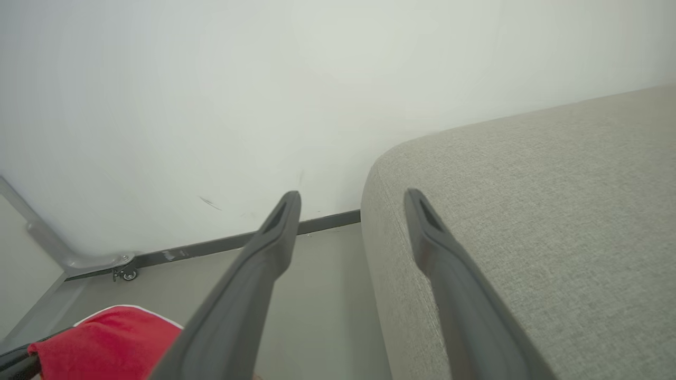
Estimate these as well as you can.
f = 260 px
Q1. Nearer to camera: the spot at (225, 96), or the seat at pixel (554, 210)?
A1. seat at pixel (554, 210)

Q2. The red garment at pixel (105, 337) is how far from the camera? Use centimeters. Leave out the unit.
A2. 22.9

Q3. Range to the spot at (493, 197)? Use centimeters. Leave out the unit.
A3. 24.0

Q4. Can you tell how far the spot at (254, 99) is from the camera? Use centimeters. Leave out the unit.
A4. 57.7

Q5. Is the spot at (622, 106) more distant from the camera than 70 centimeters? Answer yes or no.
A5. No

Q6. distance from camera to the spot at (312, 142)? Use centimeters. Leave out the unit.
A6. 64.3

